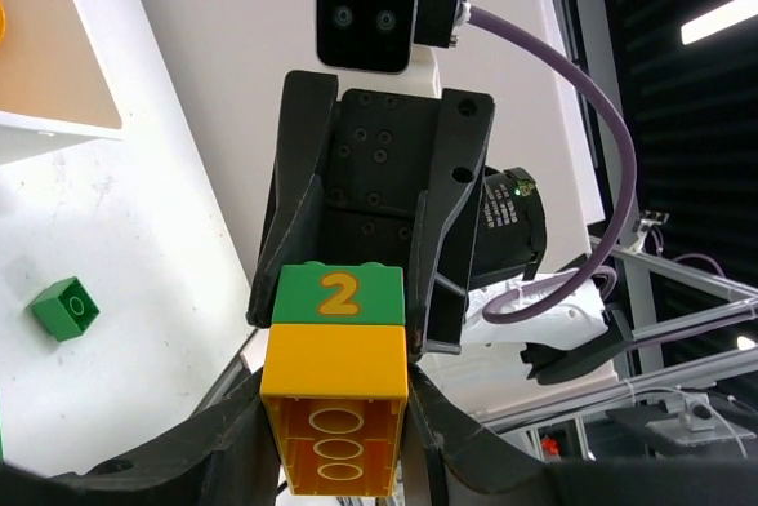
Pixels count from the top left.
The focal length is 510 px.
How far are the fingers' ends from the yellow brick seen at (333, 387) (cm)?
about 4.2cm

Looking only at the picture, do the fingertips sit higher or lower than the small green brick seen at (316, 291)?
lower

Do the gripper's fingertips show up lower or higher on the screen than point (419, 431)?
higher

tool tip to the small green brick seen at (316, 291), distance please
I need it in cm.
about 3.4cm

